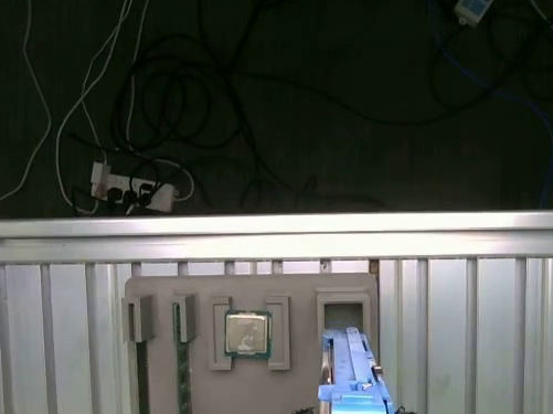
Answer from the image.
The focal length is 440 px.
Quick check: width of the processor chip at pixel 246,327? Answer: 3.4 cm
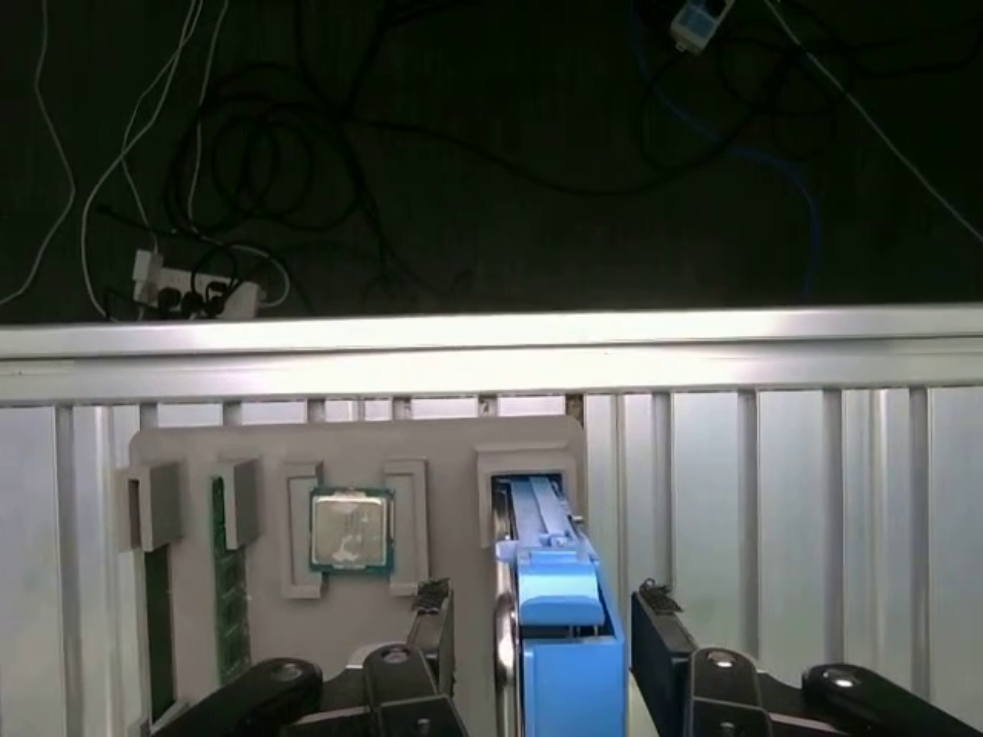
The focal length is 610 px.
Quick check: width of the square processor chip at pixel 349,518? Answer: 3.5 cm
